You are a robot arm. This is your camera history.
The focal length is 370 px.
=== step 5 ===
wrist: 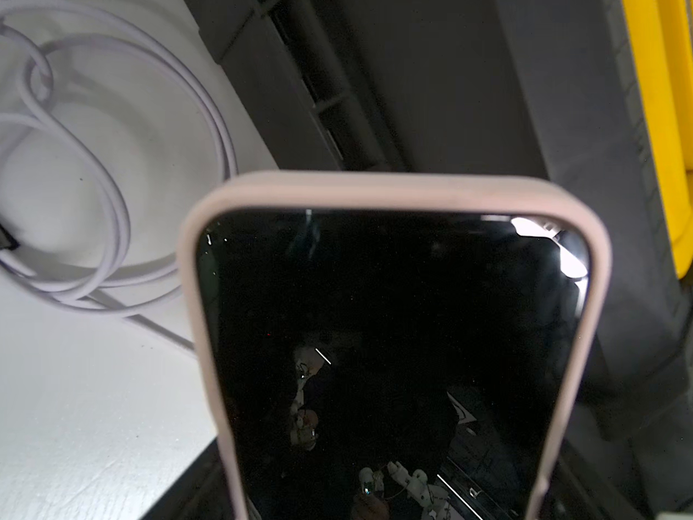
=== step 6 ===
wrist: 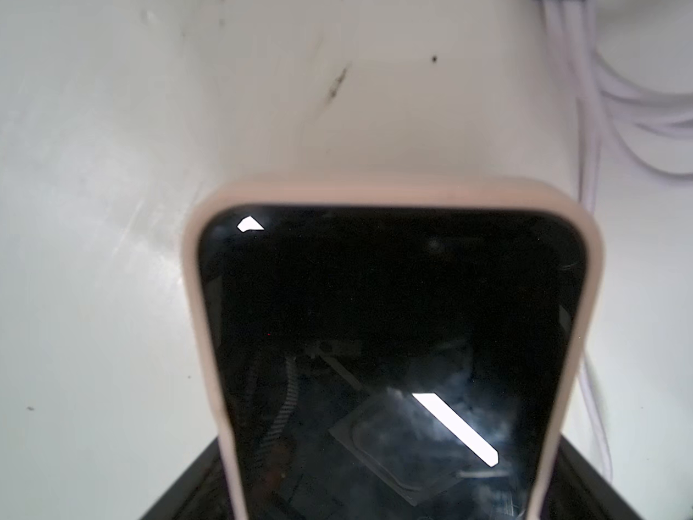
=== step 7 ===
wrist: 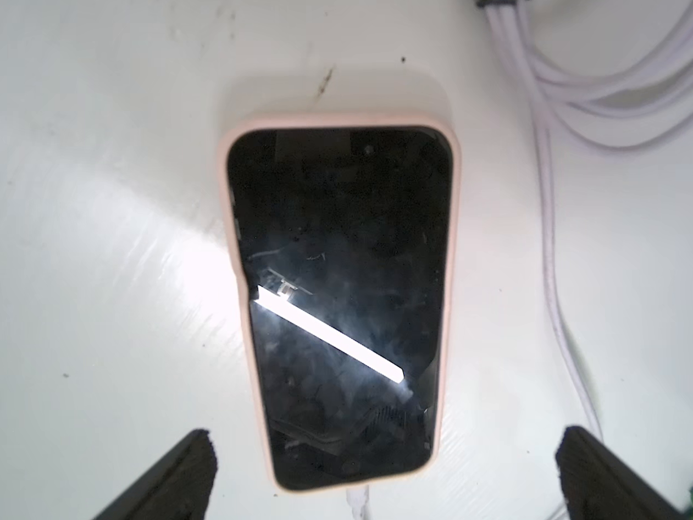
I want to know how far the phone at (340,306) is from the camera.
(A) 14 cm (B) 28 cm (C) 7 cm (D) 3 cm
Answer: (A)
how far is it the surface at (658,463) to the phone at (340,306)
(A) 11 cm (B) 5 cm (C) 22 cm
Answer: (C)
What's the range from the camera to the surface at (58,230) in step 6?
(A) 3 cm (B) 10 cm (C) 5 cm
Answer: (B)
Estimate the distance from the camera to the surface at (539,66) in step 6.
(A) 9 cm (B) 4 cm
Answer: (A)
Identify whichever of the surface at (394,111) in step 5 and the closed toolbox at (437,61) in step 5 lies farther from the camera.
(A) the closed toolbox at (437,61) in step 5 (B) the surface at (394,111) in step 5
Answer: (B)
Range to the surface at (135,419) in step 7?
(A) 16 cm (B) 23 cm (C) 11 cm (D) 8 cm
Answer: (A)
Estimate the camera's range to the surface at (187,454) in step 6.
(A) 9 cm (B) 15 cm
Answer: (B)
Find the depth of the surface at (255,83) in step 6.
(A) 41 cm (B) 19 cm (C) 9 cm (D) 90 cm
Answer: (C)
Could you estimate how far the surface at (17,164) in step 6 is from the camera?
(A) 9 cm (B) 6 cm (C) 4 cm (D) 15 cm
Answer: (A)
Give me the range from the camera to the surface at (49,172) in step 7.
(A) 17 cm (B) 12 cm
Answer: (B)
